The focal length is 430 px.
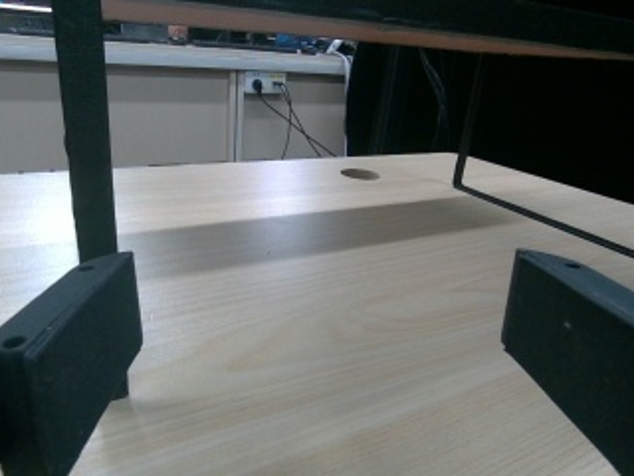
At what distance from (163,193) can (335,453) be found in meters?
0.399

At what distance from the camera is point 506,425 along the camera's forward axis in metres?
0.222

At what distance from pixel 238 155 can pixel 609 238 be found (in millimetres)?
1411

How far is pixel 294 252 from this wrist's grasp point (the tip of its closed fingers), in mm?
275

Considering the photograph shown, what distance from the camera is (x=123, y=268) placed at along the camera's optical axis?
85mm

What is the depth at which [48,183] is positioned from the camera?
0.492 metres

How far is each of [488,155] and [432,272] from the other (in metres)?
0.997

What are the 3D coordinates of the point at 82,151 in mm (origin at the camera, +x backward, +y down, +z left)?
(-156, -33, 89)

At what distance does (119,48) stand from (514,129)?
1186mm

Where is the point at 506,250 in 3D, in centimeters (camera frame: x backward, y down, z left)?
(-45.0, 1.3, -19.1)

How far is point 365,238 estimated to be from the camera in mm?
440

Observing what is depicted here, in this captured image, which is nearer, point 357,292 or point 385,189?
point 357,292

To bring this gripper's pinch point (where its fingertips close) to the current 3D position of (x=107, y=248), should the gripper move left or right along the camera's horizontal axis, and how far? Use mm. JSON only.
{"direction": "left", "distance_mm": 90}

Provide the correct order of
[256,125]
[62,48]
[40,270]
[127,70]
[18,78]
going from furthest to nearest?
[256,125] > [127,70] > [18,78] > [40,270] > [62,48]

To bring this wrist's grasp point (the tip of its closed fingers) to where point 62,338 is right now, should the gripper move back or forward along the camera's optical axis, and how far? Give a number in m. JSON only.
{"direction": "back", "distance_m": 0.050}

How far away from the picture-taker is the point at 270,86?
5.556 feet

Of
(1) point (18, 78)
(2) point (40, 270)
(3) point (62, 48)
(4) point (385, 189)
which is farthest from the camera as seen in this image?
(1) point (18, 78)

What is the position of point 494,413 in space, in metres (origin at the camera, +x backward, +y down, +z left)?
(-0.229, 0.091, -0.091)

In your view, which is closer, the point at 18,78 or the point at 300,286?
the point at 300,286

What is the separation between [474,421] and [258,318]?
5.46 inches

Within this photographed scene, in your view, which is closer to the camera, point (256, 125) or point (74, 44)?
point (74, 44)

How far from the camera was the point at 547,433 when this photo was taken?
0.220 metres

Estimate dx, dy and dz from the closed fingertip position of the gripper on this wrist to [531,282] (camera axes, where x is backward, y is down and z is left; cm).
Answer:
(1.5, 0.3, -4.5)

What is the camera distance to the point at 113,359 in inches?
3.15

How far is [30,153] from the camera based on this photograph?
127.0cm

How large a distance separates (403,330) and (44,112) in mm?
1382

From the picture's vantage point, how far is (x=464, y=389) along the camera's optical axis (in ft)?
0.799
